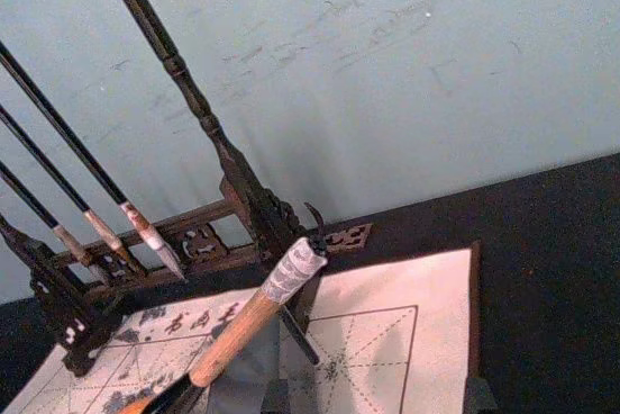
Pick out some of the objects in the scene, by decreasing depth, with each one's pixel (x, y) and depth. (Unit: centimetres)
- large calligraphy brush: [71, 243]; 37.7 cm
- large calligraphy brush: [103, 230]; 36.2 cm

